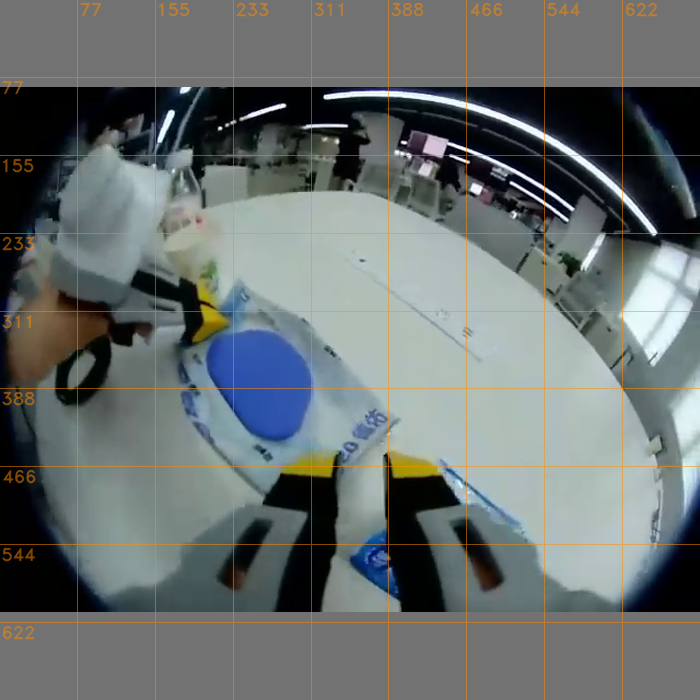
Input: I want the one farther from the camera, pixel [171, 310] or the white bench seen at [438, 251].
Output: white bench seen at [438, 251]
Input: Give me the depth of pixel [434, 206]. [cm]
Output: 199.4
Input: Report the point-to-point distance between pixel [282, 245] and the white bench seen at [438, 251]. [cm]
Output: 36.2
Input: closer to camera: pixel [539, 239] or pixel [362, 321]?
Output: pixel [362, 321]
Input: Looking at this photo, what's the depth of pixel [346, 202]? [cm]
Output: 64.1
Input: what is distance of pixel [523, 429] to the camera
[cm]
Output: 20.8
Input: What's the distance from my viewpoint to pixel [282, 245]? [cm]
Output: 34.5
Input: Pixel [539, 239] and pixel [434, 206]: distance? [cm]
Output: 278.9
